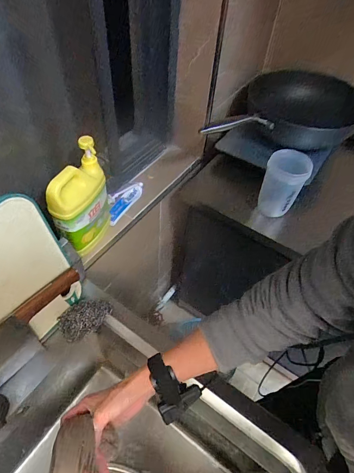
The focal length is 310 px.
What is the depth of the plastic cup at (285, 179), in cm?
75.2
